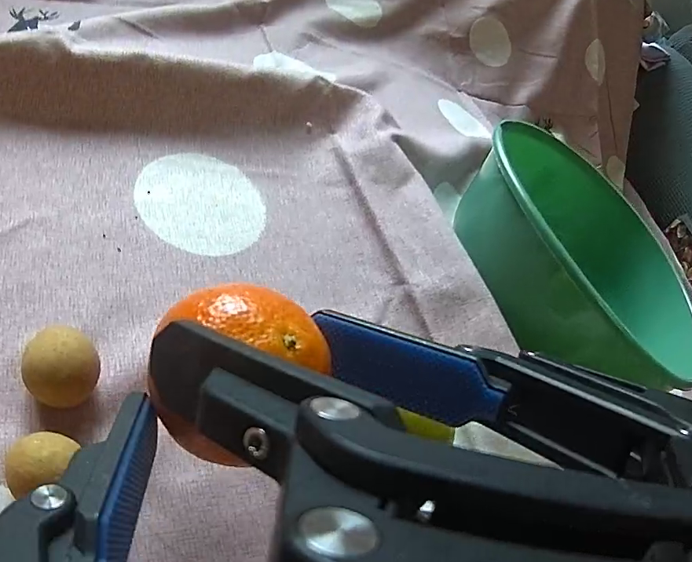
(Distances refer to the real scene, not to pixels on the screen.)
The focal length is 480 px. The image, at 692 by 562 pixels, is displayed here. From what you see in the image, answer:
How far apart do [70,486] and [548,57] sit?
0.693 m

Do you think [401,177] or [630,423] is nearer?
[630,423]

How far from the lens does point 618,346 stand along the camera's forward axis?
0.653ft

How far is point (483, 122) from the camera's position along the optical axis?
0.498 m

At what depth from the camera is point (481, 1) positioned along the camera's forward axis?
0.551 meters

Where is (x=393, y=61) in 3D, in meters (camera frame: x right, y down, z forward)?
(0.059, -0.232, 0.478)

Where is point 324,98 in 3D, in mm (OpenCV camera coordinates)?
(-10, -118, 297)

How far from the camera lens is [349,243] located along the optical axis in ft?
0.827

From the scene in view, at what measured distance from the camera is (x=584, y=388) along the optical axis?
10.4 centimetres

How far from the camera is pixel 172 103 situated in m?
0.242

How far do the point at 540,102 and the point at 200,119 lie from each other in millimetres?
500

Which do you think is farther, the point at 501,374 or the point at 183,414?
the point at 501,374

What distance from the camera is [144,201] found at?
0.209 meters

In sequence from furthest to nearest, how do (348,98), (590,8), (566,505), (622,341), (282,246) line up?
(590,8)
(348,98)
(282,246)
(622,341)
(566,505)

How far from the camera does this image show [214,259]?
0.209m

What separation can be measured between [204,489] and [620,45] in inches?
31.56

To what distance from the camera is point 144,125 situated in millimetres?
235

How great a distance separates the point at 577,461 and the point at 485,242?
16.6 centimetres

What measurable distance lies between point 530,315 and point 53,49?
0.914 feet

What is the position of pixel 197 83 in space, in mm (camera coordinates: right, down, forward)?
(-80, -113, 248)

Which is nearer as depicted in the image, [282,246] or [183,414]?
[183,414]

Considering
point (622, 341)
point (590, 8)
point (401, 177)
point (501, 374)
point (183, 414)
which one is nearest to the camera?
point (183, 414)

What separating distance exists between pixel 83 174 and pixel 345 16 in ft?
1.212
